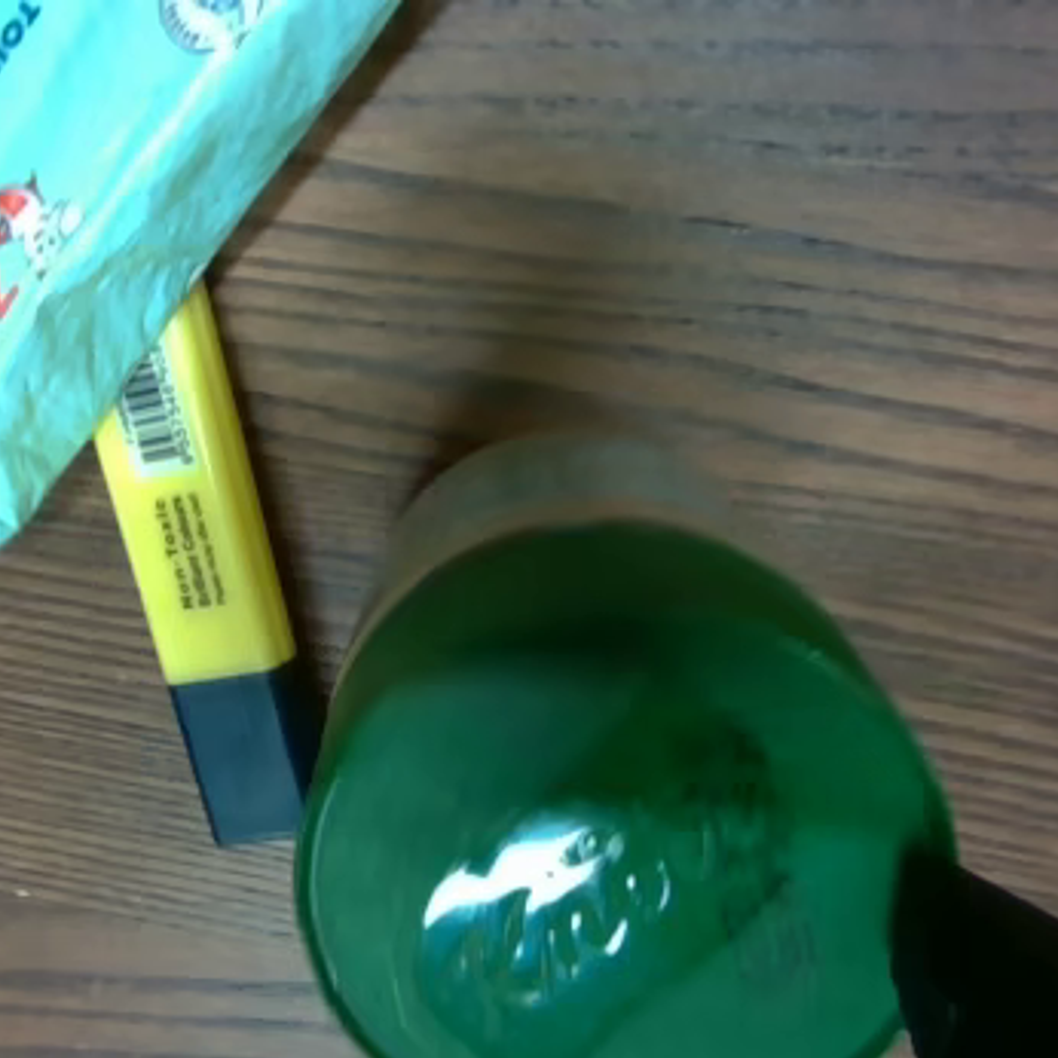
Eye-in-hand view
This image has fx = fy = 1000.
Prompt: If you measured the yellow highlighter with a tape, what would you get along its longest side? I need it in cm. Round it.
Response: 9 cm

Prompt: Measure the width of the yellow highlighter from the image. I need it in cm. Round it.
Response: 2 cm

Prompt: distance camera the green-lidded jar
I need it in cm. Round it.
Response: 8 cm

